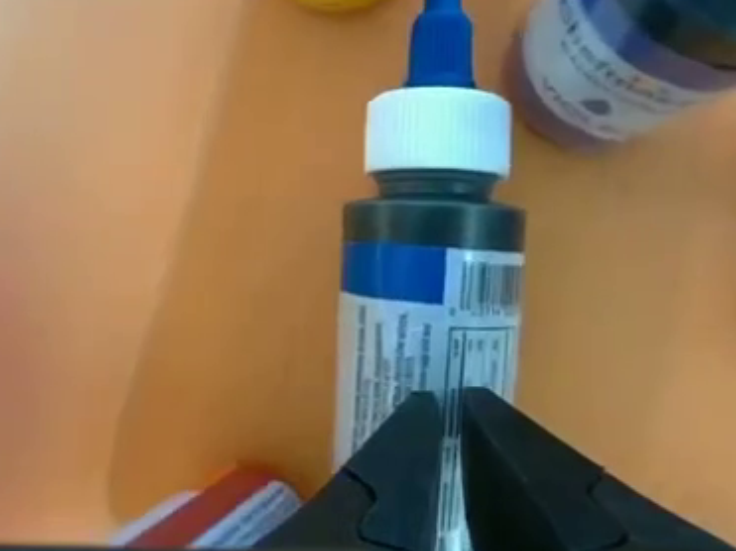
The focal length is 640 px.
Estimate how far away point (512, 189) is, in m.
0.140
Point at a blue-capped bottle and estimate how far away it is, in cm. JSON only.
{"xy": [431, 248], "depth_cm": 10.5}
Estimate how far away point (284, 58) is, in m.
0.141
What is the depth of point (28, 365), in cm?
15.0
